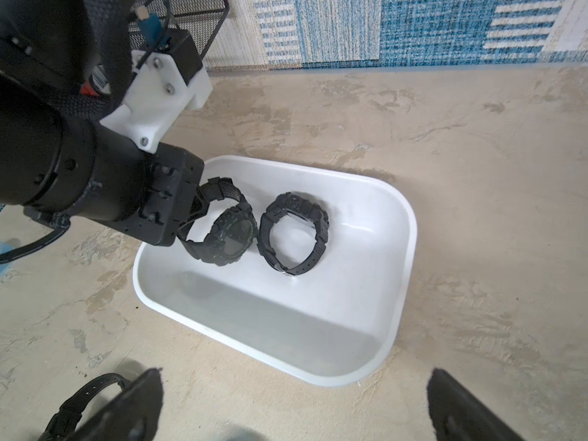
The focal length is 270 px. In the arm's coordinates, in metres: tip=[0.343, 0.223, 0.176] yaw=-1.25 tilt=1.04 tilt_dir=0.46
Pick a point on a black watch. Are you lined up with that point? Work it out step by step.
Black watch: pixel (232, 235)
Where the gripper would land if lowered vertically: (341, 406)
Gap right in the picture ≈ -0.086 m
Gap up in the picture ≈ 0.129 m
Picture right, in the arm's axes = (cos(yaw), sin(yaw)) = (cos(-1.25), sin(-1.25)) = (0.315, -0.949)
Picture up, in the arm's axes = (-sin(yaw), cos(yaw)) = (0.949, 0.315)
Move = gap right × picture right + gap up × picture up = -0.086 × (0.315, -0.949) + 0.129 × (0.949, 0.315) = (0.095, 0.122) m
New position = tip + move = (0.343, 0.223) + (0.095, 0.122) = (0.438, 0.345) m
Length of the move = √(0.095² + 0.122²) = 0.155 m
Lined up (within 0.02 m)? 0.155 ≥ 0.02, so no
